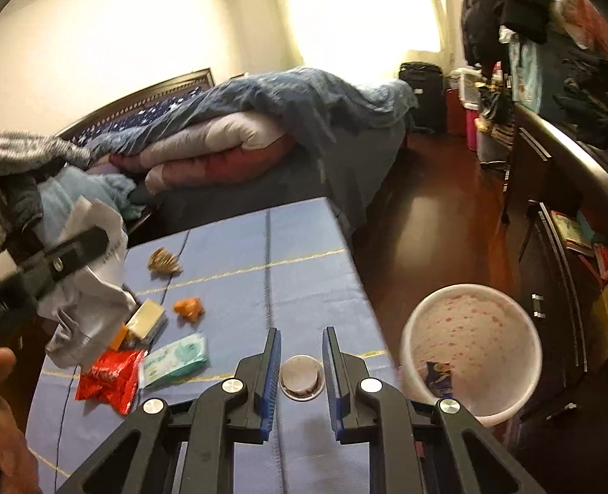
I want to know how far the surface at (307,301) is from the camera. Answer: Approx. 29.3 cm
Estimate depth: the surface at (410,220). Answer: Approx. 122.3 cm
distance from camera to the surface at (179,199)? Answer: Approx. 73.6 cm
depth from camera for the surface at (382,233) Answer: Approx. 117.5 cm
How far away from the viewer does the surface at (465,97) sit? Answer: Approx. 160.9 cm
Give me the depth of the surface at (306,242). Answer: Approx. 38.0 cm
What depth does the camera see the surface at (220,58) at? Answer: Approx. 247.1 cm
